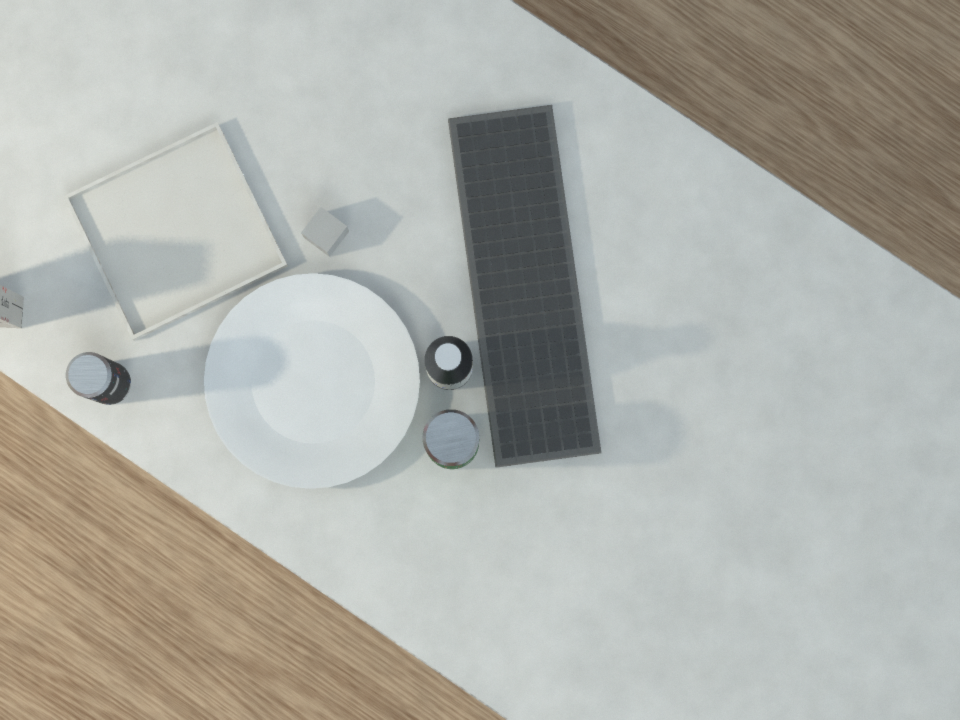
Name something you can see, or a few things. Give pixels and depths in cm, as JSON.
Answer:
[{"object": "keyboard", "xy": [524, 286], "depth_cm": 230.6}, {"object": "tray", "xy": [175, 231], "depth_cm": 232.2}]

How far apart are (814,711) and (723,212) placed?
2.024 ft

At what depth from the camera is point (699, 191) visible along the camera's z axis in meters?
2.331

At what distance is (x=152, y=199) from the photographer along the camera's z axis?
2.325 m

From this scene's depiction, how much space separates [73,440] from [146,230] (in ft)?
2.571

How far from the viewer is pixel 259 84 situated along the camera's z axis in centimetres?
234.2

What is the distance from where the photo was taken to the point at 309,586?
2.991 metres

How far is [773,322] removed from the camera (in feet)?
7.601

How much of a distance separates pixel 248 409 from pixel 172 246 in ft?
0.731

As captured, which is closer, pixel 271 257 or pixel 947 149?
pixel 271 257

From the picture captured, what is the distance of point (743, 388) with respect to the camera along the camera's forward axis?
7.576 ft

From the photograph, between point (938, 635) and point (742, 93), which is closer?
point (938, 635)

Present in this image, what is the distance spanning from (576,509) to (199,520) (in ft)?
2.969

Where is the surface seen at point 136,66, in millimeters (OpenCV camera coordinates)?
(-427, -365, 2343)

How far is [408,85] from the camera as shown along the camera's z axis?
2.342m

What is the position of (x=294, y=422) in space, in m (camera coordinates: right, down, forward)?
(-0.226, 0.076, 2.300)

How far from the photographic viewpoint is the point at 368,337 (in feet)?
7.566

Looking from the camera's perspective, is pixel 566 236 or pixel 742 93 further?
pixel 742 93
